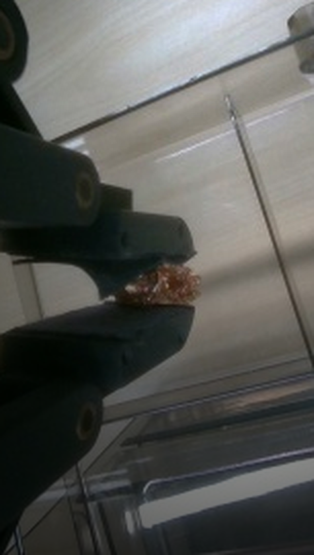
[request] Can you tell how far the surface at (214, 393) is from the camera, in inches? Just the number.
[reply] 8
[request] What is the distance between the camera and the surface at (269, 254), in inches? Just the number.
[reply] 7
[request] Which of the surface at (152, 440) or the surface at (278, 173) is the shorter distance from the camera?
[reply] surface at (278, 173)
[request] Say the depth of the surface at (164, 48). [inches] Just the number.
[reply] 7
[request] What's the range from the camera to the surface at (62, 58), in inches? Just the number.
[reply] 8
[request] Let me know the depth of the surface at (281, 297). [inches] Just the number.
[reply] 7
